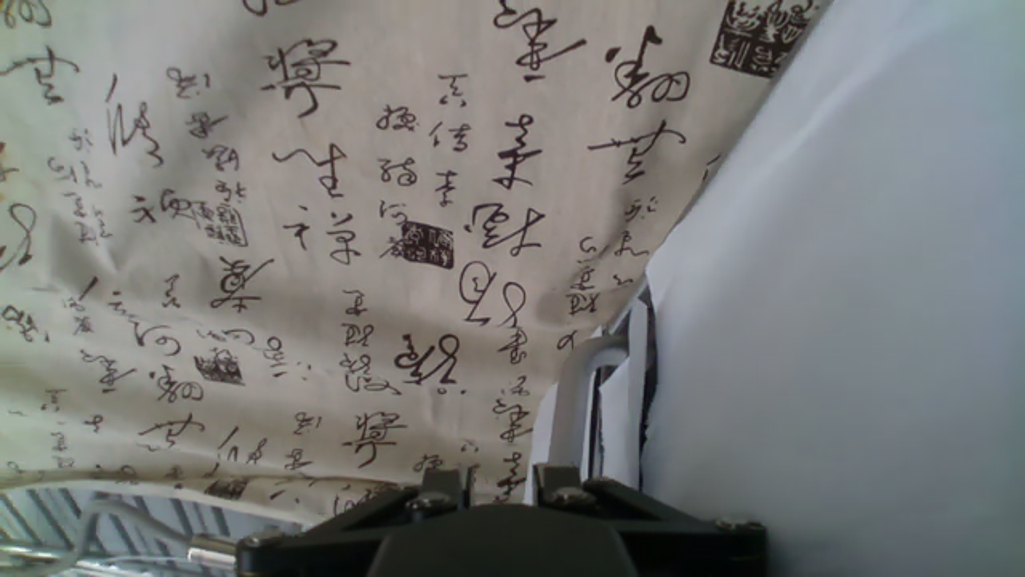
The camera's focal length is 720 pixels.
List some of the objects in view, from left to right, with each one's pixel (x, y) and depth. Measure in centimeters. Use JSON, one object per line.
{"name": "metal rack", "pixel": [40, 524], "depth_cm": 77.0}
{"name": "beige calligraphy fabric", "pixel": [297, 258], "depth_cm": 41.3}

